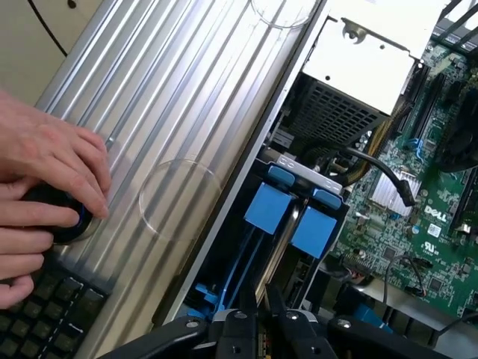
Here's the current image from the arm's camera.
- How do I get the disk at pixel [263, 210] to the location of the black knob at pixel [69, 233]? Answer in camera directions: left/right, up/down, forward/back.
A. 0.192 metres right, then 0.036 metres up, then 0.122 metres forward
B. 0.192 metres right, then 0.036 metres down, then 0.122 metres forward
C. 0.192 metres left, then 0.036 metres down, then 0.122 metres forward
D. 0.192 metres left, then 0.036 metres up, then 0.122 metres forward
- C.
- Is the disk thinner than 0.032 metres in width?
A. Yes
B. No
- A.
